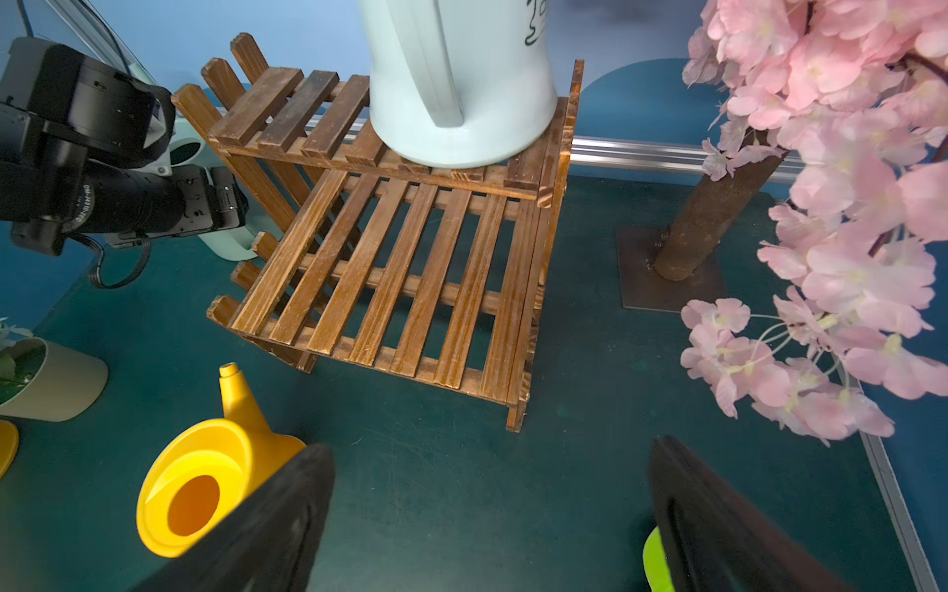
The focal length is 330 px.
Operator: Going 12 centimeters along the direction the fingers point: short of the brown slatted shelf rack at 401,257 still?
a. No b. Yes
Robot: b.
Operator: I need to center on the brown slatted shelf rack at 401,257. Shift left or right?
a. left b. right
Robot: a.
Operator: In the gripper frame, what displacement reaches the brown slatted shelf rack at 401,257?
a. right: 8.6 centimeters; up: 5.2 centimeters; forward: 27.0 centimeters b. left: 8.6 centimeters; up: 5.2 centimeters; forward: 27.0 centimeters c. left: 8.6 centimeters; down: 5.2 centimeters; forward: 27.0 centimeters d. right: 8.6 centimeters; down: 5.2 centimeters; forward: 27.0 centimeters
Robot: c.
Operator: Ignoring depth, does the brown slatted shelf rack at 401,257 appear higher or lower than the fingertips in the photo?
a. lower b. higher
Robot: b.
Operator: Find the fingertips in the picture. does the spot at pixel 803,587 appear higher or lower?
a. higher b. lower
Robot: b.
